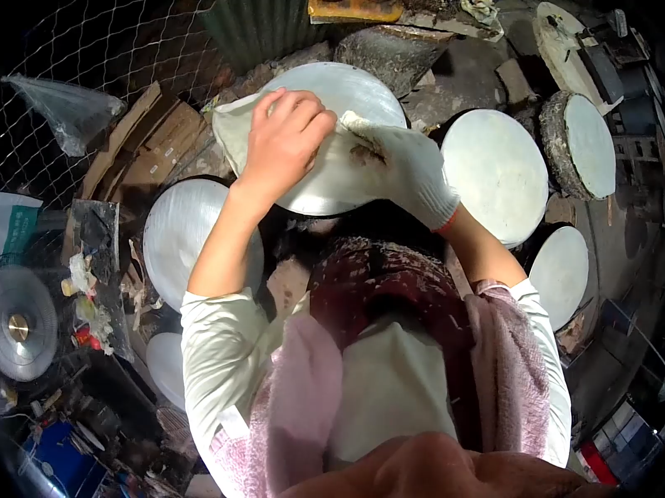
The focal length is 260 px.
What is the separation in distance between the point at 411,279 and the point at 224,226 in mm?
253

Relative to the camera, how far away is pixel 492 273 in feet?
0.96

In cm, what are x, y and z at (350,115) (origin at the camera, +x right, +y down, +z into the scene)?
(2.0, -15.5, 26.6)

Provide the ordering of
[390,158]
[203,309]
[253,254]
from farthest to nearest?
[253,254]
[203,309]
[390,158]

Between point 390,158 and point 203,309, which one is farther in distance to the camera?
point 203,309

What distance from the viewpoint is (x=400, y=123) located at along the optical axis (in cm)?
53.4

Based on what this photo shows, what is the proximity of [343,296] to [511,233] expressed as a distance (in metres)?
0.56

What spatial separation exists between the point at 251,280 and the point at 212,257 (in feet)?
1.04

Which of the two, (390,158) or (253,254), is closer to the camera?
(390,158)

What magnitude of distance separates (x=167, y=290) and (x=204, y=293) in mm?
420

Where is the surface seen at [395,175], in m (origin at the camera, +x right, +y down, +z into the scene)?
(0.066, -0.079, 0.257)

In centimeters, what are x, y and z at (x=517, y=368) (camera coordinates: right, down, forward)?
(16.4, 10.3, 16.3)

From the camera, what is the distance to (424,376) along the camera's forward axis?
19.8 cm

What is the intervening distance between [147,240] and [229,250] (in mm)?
500

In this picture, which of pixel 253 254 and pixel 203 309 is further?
pixel 253 254

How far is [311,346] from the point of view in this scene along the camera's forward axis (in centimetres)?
20.1

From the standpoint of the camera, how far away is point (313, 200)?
22.52 inches

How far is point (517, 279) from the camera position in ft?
0.95

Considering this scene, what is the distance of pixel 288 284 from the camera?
1.41 m

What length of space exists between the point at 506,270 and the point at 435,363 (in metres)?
0.18

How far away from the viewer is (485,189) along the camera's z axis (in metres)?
0.56

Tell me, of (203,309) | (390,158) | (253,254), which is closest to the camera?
(390,158)

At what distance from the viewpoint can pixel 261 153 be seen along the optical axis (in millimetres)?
238
